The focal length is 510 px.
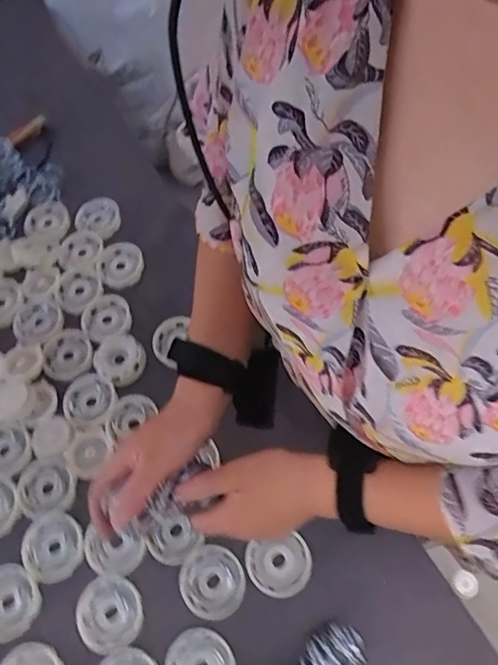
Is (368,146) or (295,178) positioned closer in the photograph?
(368,146)

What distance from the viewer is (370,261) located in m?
0.267

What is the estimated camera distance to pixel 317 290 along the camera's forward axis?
0.956 feet

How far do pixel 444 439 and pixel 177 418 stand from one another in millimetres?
200

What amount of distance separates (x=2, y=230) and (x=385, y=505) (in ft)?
1.769

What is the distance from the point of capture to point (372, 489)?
358 mm

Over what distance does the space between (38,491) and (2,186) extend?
0.384 m

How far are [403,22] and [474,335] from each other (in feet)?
0.454

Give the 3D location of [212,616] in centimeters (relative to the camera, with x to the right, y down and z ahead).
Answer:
(-3.5, 26.8, 48.6)

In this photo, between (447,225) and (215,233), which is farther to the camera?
(215,233)

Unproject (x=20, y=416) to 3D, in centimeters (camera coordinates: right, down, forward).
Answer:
(-24.9, 9.1, 56.1)

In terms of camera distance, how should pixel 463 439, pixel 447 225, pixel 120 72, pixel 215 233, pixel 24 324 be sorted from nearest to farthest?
pixel 447 225, pixel 463 439, pixel 215 233, pixel 24 324, pixel 120 72

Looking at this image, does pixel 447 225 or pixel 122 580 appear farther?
pixel 122 580

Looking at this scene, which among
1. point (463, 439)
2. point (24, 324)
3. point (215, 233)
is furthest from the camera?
point (24, 324)

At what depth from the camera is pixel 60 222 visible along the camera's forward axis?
0.650 metres

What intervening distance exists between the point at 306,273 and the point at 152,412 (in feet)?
1.095

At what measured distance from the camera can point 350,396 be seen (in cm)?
31.8

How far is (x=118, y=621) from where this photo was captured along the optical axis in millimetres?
489

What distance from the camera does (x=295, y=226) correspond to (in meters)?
0.286

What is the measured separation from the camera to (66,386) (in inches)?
22.88

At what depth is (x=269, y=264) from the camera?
30.9 centimetres

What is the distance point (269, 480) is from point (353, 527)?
0.068 meters

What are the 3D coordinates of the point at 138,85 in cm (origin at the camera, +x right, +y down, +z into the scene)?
(-22.2, -49.7, 103.5)
